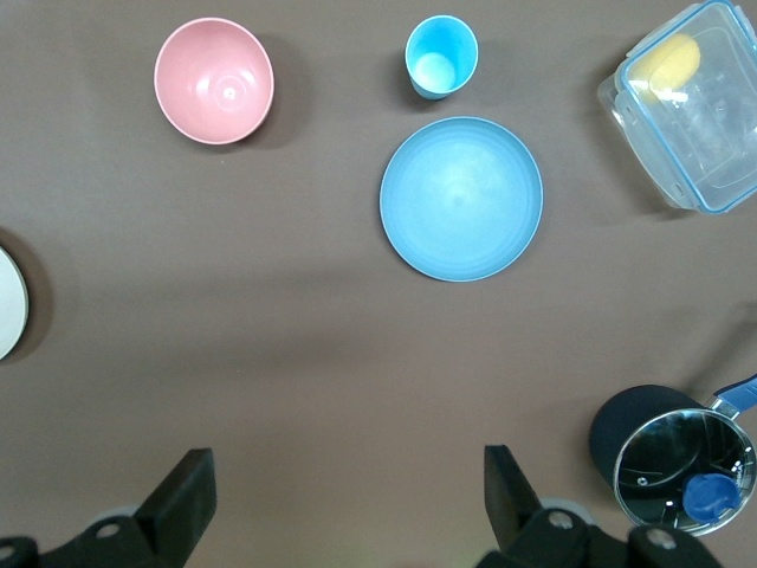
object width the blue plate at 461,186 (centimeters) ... 20.4
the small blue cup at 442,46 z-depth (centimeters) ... 54.0
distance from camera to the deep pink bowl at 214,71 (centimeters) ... 55.1
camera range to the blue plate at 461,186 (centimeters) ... 58.1
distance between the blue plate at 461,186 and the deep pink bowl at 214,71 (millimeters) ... 334
